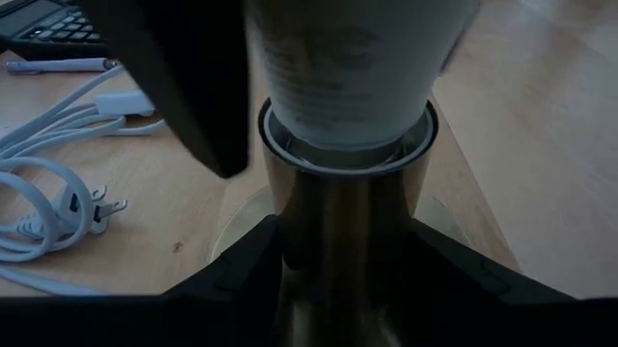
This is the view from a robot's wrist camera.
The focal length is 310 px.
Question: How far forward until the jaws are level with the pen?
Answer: 22.4 centimeters

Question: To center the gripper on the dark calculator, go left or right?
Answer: left

